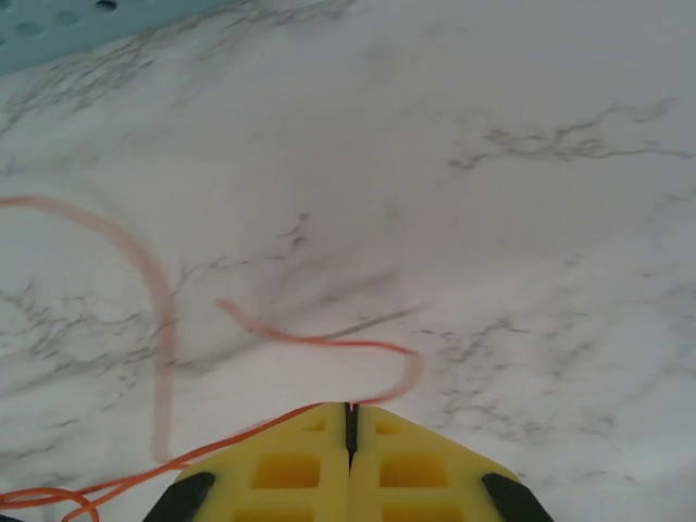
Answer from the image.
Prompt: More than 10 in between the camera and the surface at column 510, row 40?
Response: No

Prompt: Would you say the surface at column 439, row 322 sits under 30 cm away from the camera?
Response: Yes

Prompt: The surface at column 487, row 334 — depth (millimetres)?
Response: 173 mm

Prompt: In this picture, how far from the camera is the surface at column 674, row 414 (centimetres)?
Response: 16.9 cm

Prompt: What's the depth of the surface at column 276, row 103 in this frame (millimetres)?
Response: 181 mm

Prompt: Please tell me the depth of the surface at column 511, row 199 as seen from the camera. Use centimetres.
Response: 17.6 cm

